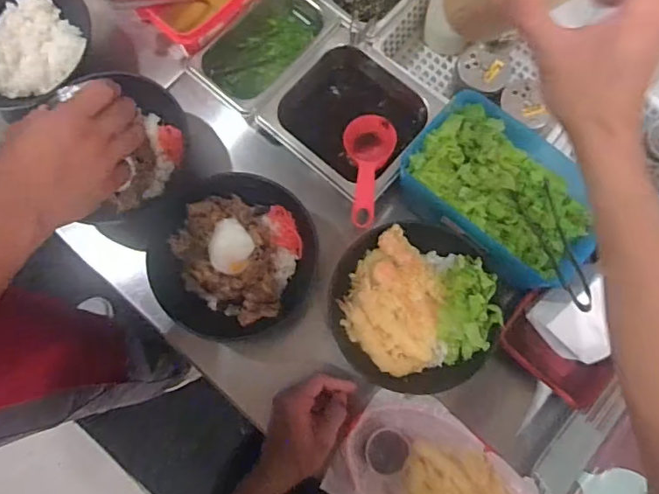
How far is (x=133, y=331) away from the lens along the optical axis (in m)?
0.933

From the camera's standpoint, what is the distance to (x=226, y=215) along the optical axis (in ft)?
1.997

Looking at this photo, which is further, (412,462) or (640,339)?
(412,462)

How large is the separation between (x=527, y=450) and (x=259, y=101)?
517 millimetres

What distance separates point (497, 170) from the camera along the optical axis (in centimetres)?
60.0

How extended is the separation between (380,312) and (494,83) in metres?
0.299

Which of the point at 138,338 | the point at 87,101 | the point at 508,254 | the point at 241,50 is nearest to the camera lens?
the point at 87,101

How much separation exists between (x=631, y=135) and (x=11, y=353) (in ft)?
2.264

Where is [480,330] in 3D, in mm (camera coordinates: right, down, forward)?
(160, 88, 564)

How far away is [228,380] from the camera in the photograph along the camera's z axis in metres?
0.631

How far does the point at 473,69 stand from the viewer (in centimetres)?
62.3

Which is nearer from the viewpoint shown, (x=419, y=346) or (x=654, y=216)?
(x=654, y=216)

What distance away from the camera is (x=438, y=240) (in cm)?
60.0

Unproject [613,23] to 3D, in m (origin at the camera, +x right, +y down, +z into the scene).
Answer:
(0.172, -0.136, 0.323)

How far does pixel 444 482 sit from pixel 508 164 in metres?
0.352

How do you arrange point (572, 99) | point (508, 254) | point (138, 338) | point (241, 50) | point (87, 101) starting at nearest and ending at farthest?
1. point (572, 99)
2. point (87, 101)
3. point (508, 254)
4. point (241, 50)
5. point (138, 338)

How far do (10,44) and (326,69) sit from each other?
1.292 feet

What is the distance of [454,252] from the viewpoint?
1.941ft

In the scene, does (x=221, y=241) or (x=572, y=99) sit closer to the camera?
(x=572, y=99)

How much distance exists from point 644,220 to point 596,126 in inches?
2.69

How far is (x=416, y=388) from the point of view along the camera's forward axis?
577 millimetres

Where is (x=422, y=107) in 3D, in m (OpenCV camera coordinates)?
(0.110, -0.165, 0.629)

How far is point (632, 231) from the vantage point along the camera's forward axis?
347mm
